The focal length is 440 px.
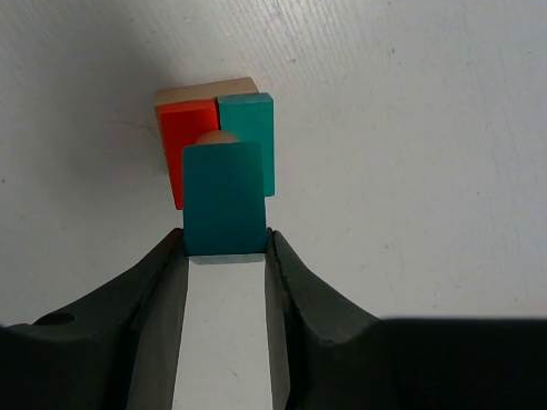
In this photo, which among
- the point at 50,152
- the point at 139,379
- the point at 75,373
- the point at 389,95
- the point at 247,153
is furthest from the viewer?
the point at 389,95

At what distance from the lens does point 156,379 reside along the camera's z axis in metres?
0.089

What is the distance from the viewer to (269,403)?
36.0 centimetres

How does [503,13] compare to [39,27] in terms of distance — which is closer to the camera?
[39,27]

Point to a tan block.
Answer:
(207, 88)

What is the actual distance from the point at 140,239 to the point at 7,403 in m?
0.226

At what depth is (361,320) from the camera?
0.077 metres

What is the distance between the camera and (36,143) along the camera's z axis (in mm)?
217

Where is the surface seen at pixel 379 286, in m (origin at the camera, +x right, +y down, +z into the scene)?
(0.075, 0.057, 0.316)

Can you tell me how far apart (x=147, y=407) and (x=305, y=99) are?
0.609 feet

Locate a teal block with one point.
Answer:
(248, 133)

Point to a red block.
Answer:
(187, 139)

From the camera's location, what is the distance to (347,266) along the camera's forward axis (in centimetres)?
30.1

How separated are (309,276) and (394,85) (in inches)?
6.71

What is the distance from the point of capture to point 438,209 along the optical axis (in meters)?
0.292

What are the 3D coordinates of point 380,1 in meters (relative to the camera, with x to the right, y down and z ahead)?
(0.054, -0.102, 0.217)

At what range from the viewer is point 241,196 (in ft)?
0.440

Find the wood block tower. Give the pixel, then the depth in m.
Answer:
(207, 117), 0.192 m

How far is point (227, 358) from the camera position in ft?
1.064

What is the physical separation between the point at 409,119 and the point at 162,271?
7.66 inches

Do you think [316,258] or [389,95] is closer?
[389,95]
